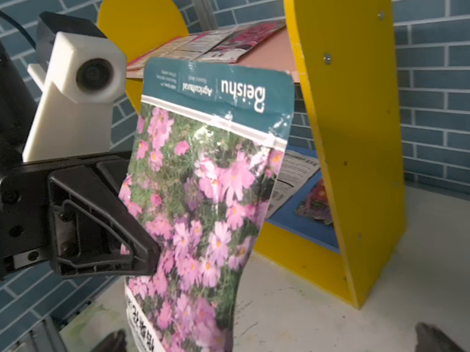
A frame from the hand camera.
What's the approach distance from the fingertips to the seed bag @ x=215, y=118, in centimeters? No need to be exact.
Looks like 8 centimeters.
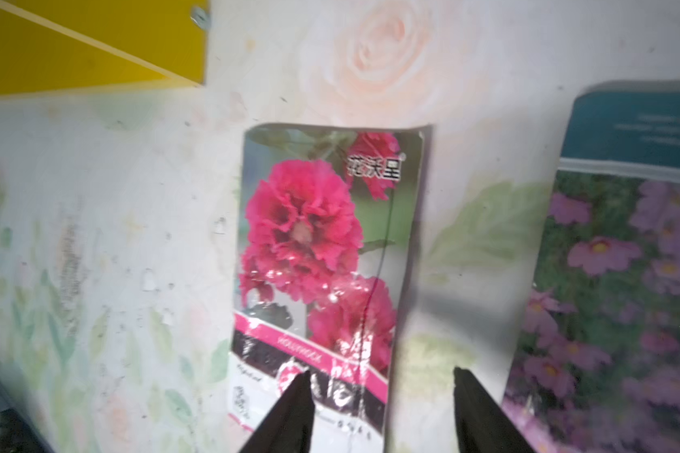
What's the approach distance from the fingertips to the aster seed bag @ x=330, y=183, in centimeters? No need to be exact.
Looks like 7 centimeters.
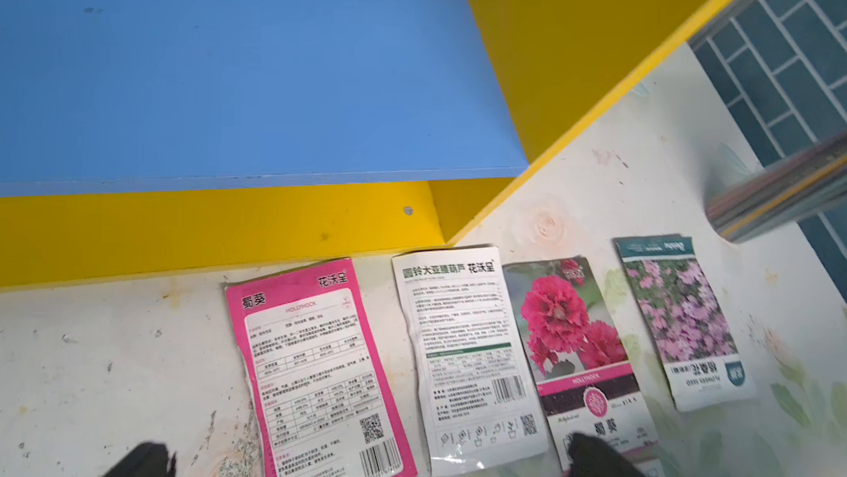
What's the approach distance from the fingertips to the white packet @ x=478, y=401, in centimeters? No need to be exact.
Looks like 19 centimeters.
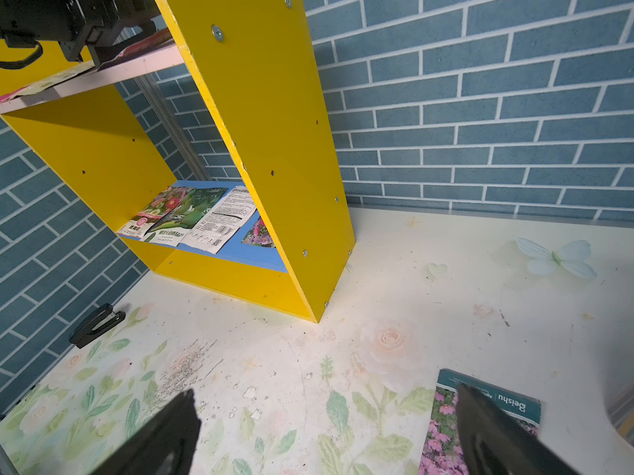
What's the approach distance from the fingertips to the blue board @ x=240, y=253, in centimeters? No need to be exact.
Looks like 33 centimeters.
